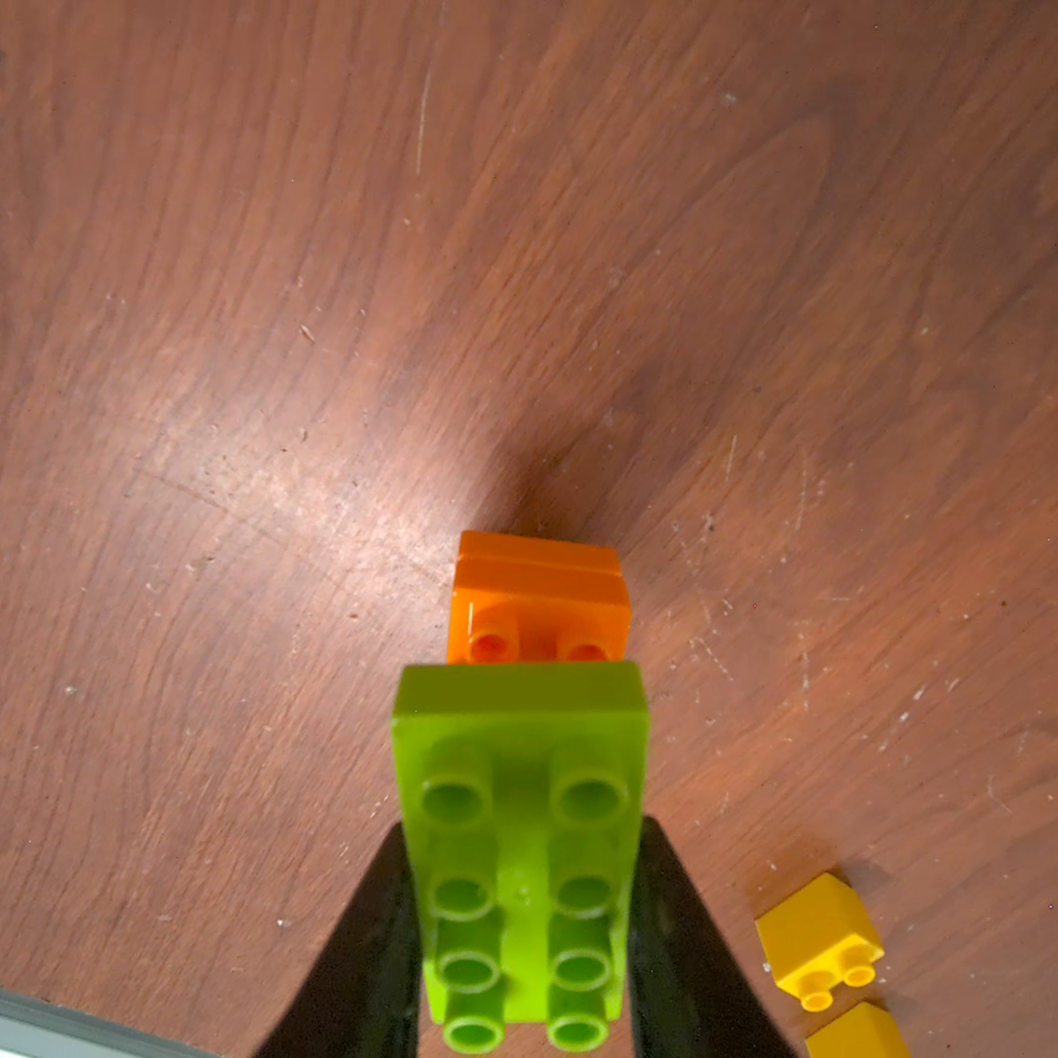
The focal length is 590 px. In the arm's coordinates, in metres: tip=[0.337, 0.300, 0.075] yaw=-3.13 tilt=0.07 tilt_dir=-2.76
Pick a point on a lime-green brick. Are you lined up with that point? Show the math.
Lime-green brick: at (521, 743)
Going straight down, the gripper lands at: (535, 857)
Error right in the image: about -0.003 m
Error up in the image: about 0.031 m
Image right, in the arm's axes = (cos(yaw), sin(yaw)) = (cos(-3.13), sin(-3.13)) = (-1.000, -0.012)
Image up, in the arm's axes = (-sin(yaw), cos(yaw)) = (0.012, -1.000)
Move = error right * image right + error up * image up = -0.003 * (-1.000, -0.012) + 0.031 * (0.012, -1.000) = (0.003, -0.031) m
Target = tip + move = (0.337, 0.300) + (0.003, -0.031) = (0.340, 0.269) m
Distance to move = sqrt(0.003^2 + (-0.031)^2) = 0.031 m
Lined up (within 0.02 m)? 0.031 >= 0.02, so no
